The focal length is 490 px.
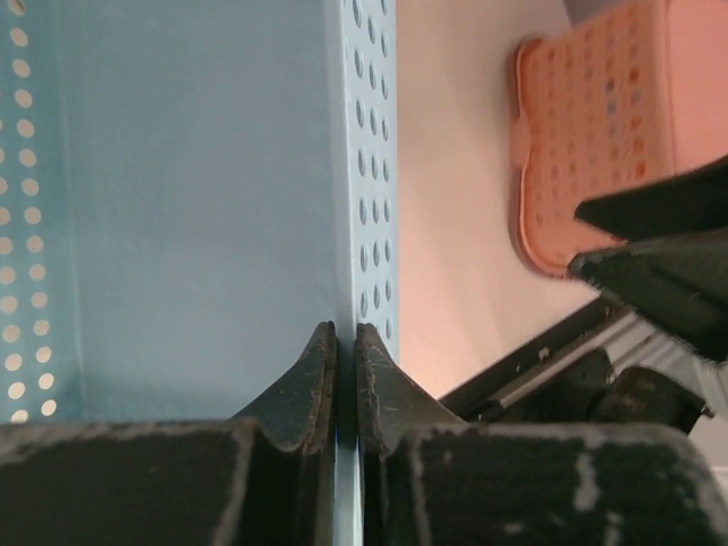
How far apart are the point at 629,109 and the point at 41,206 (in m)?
0.484

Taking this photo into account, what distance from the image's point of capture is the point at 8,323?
22.2 cm

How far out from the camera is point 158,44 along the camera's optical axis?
0.724 ft

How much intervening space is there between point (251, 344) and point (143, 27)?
0.154 metres

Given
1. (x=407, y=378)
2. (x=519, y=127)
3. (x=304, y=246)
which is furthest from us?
(x=519, y=127)

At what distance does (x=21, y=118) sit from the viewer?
0.726 feet

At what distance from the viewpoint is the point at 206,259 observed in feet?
0.744

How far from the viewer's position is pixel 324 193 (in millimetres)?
208

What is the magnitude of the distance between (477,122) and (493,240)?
0.135 metres

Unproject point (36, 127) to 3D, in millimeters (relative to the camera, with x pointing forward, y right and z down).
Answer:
(228, -156, -69)

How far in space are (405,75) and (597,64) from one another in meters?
0.192

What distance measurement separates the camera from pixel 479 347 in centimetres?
53.0

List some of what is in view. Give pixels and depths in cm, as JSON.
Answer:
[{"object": "blue perforated basket", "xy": [152, 192], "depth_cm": 23.0}, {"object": "pink basket", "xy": [642, 115], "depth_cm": 45.4}]

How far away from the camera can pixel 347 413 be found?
0.379 ft

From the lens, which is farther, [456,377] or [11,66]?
[456,377]

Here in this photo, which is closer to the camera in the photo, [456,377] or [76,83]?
[76,83]

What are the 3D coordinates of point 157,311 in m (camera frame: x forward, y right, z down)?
(0.237, -0.101, 0.019)

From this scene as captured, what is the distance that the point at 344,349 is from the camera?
0.128m
